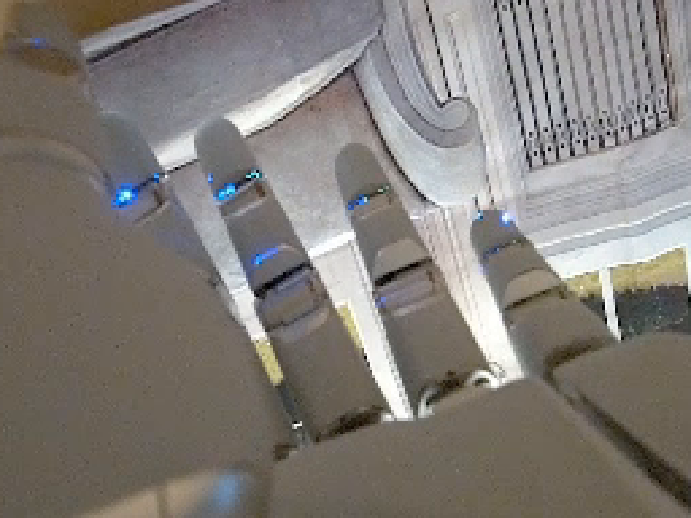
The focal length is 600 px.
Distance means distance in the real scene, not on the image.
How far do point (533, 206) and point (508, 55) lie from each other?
14.5 centimetres

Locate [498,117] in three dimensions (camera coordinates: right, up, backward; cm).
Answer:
(14.6, 12.9, -62.0)

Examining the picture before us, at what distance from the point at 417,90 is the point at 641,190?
24.2cm

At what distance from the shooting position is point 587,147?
628 mm

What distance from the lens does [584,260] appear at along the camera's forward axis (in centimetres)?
67.1

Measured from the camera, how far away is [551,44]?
23.36 inches

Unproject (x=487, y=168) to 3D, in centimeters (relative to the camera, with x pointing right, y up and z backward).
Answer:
(14.0, 8.5, -63.9)

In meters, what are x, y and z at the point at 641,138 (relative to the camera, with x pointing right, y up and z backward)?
(0.281, 0.107, -0.624)

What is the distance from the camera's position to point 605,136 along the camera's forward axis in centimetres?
62.4

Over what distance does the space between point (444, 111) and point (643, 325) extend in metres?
0.31

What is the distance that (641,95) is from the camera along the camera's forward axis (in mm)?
609

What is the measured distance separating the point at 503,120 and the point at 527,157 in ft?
0.14

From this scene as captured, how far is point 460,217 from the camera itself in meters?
0.66

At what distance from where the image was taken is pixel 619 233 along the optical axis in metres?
0.66

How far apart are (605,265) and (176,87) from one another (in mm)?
480

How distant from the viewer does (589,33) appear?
0.59 meters

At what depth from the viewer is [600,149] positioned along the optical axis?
24.76 inches
